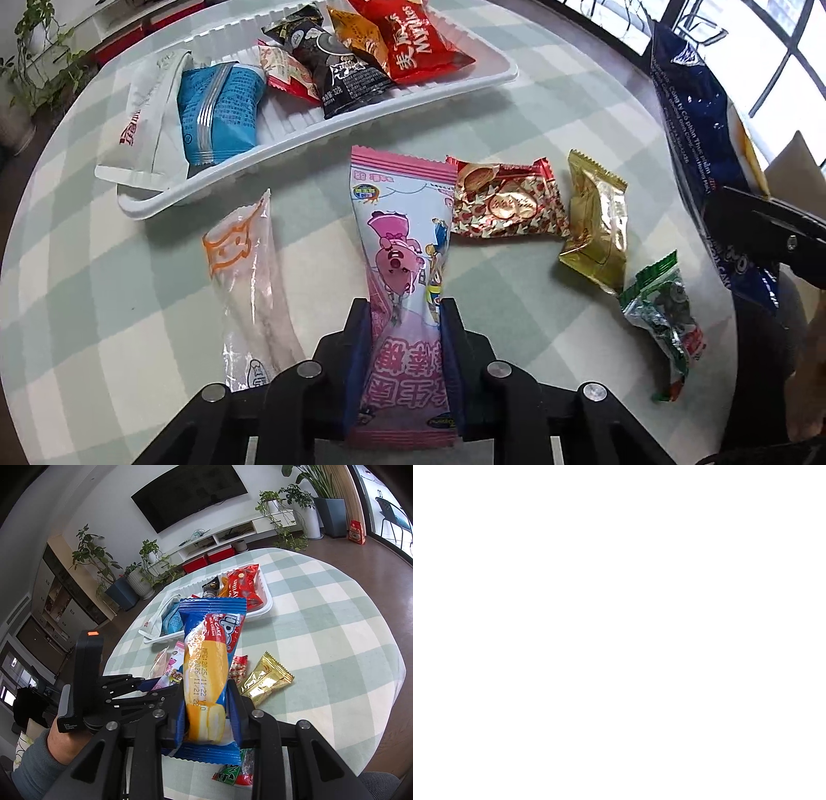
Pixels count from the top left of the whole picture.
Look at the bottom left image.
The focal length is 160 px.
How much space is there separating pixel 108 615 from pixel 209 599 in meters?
3.153

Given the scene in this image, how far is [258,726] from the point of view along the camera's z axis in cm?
7.0

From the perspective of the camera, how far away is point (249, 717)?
0.251 feet

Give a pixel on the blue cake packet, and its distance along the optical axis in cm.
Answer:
(209,666), 10.0 cm

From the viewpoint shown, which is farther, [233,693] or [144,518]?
[144,518]

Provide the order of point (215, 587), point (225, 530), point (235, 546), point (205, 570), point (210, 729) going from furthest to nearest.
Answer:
1. point (235, 546)
2. point (225, 530)
3. point (205, 570)
4. point (215, 587)
5. point (210, 729)

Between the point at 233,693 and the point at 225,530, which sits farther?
the point at 225,530

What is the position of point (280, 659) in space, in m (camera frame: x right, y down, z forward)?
(0.094, 0.021, 0.189)

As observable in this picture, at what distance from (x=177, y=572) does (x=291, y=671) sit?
6.773 ft

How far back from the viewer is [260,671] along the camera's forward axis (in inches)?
6.74

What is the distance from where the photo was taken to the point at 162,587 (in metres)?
2.061

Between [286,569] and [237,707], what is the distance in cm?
34.5

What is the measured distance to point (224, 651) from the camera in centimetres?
10.7

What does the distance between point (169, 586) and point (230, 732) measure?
56.8cm

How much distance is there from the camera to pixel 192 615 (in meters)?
0.120

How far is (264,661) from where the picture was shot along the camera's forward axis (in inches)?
7.05

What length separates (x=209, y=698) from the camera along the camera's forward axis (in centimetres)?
9.4

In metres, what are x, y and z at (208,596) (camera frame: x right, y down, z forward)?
(0.002, -0.094, 0.307)
